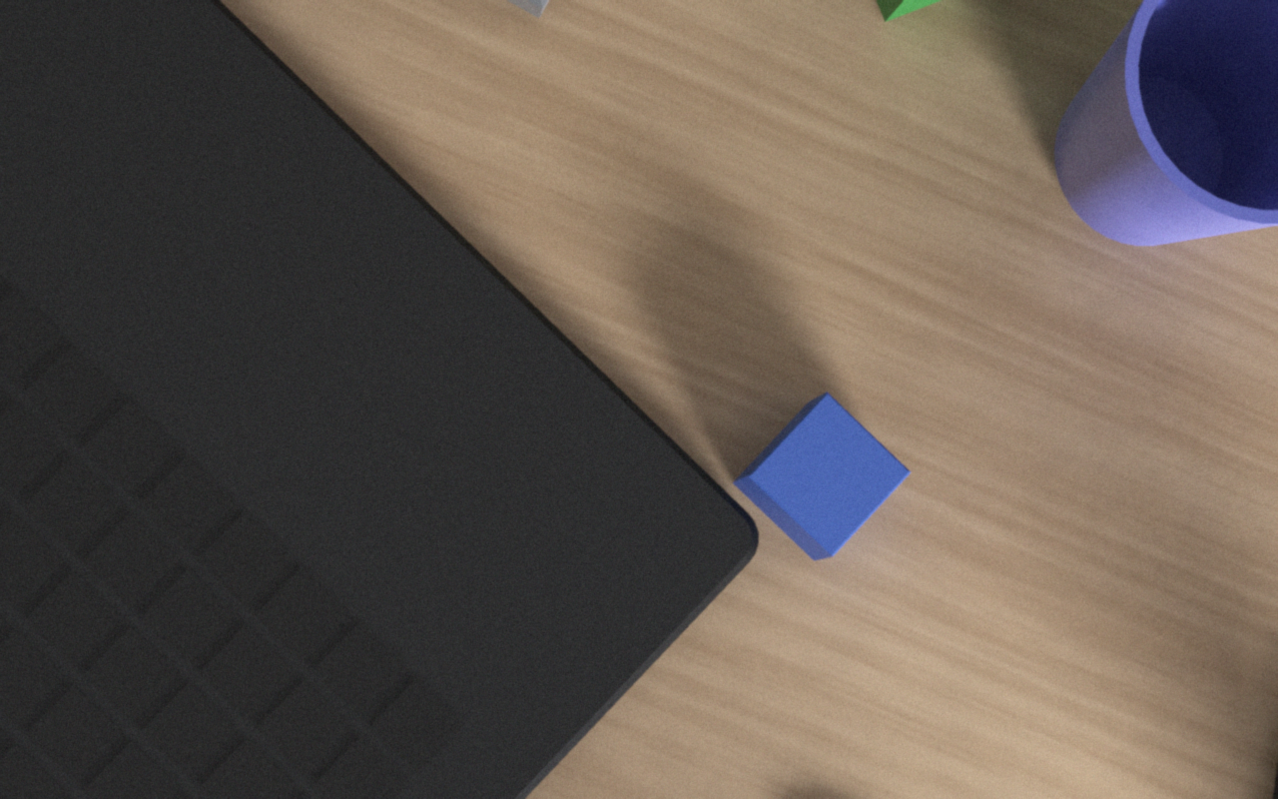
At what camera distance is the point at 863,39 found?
0.76m

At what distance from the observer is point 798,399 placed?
2.475 feet

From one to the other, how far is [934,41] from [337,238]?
16.0 centimetres

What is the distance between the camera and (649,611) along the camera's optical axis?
73.1cm

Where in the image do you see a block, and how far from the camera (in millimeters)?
(822,477), 725 millimeters

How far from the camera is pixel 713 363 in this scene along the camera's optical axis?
0.75m

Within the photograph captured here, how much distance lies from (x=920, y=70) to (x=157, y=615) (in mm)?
234

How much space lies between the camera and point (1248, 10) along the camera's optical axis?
0.71 m

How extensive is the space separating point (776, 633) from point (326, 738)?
0.374 ft

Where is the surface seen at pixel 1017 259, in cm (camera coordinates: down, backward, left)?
(-3.5, -76.4, -9.5)

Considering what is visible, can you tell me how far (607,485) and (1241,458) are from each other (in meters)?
0.16

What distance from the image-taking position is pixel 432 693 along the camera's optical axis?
723 millimetres

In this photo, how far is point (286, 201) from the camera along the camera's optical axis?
28.78 inches

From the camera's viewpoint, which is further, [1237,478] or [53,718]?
[1237,478]

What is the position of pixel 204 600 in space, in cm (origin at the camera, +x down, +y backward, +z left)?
(4.8, -71.9, 10.3)

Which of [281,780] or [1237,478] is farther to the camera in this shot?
[1237,478]

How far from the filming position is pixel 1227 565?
762 millimetres
